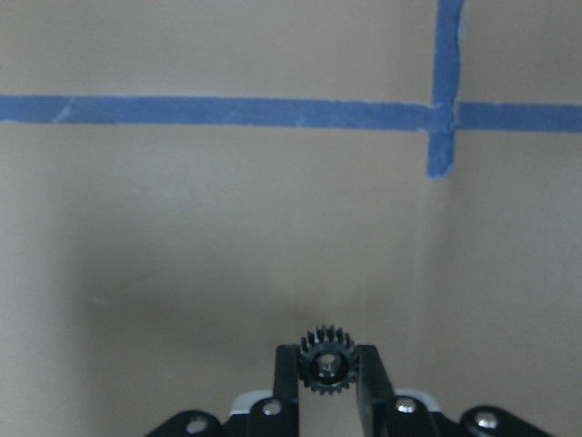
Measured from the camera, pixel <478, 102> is 17 cm away.
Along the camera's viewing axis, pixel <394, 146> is 17 cm out.
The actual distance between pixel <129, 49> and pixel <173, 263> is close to 9 cm.
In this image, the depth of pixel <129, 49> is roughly 17 cm.
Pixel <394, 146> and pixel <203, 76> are 8 cm apart.
